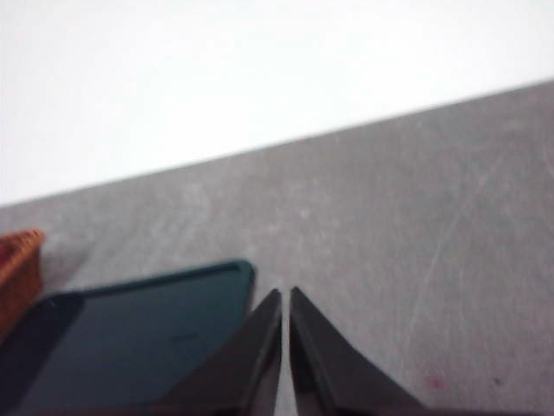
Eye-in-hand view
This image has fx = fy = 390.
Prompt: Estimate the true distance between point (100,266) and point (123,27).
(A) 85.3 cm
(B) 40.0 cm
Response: B

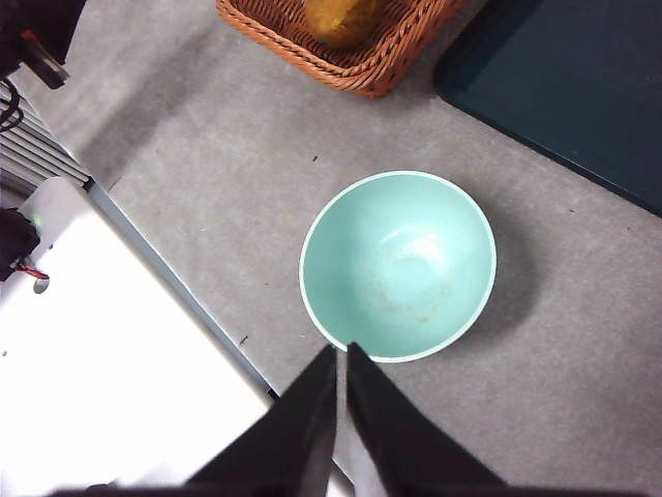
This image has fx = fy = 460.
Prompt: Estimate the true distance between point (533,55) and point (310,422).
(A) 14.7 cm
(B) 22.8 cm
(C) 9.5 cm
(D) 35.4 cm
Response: D

